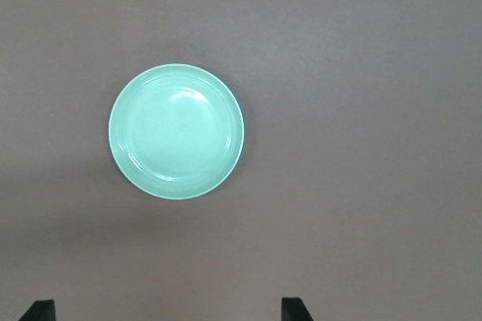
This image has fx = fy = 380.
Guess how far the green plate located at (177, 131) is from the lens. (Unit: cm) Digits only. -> 58.1
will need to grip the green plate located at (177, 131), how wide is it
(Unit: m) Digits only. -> 0.200
